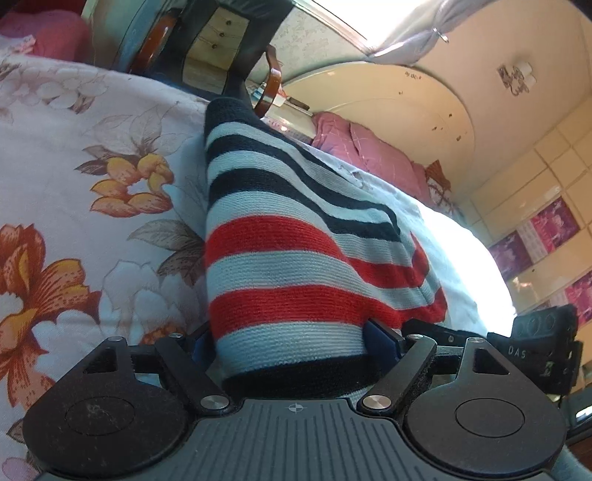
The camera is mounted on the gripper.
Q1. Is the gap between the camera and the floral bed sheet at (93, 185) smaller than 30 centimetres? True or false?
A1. true

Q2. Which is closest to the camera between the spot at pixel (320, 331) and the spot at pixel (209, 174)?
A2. spot at pixel (320, 331)

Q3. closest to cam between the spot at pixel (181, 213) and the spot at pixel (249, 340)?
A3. spot at pixel (249, 340)

